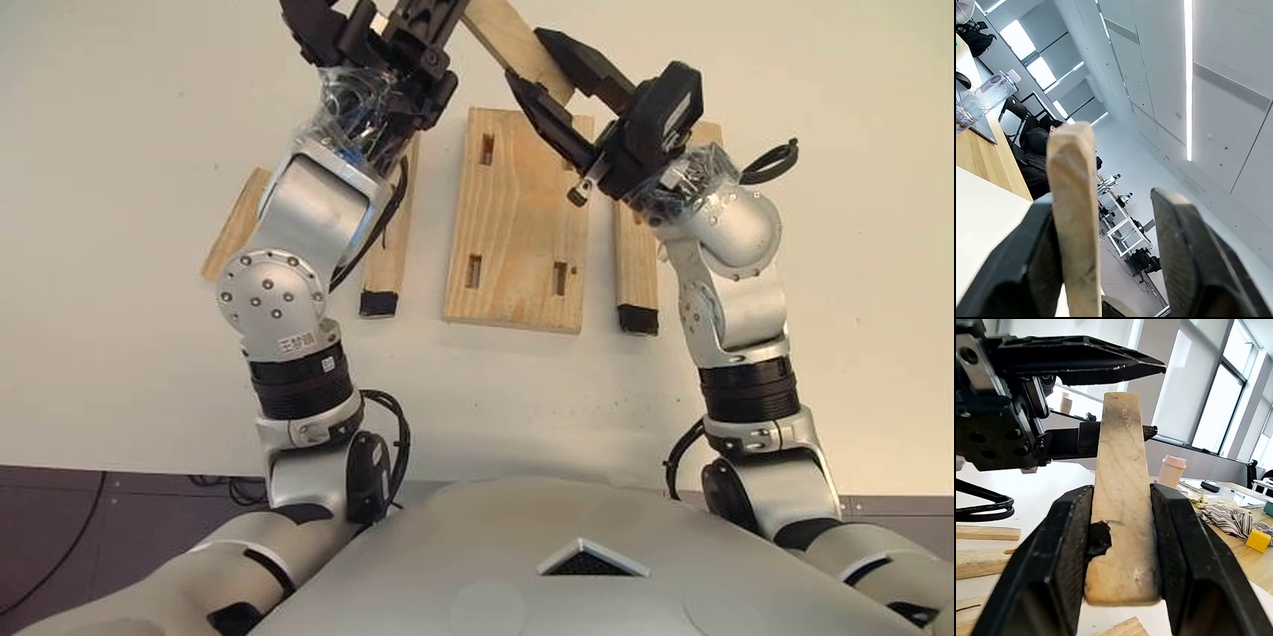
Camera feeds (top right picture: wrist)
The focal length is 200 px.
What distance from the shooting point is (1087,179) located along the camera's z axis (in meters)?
0.061

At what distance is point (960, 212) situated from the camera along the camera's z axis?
335mm

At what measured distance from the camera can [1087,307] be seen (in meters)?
0.072

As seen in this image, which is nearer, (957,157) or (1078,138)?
(1078,138)

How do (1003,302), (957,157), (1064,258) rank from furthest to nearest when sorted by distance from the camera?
(957,157), (1064,258), (1003,302)

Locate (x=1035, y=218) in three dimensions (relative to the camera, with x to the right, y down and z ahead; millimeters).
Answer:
(-27, 21, 66)

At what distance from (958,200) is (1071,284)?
0.390 meters

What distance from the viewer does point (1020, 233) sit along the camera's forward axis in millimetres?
60

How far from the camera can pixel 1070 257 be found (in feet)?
0.223

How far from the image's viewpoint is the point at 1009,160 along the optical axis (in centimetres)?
69.6

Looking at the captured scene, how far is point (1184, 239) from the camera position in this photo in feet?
0.199

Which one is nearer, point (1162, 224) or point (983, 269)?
point (983, 269)

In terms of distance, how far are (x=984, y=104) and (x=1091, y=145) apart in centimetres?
60.1

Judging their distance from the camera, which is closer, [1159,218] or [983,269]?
[983,269]

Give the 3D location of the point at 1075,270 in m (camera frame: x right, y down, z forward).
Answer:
(-0.014, 0.040, 0.069)

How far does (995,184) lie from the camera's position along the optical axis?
0.515 metres

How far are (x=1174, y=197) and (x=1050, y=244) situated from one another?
49mm

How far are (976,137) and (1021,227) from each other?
26.78 inches

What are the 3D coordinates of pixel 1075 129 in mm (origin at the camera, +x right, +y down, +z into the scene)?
(-12, -9, 62)

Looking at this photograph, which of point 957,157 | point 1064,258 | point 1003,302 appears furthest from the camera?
point 957,157

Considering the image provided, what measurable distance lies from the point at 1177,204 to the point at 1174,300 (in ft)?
0.107

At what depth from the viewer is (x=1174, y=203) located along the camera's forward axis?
0.074 metres
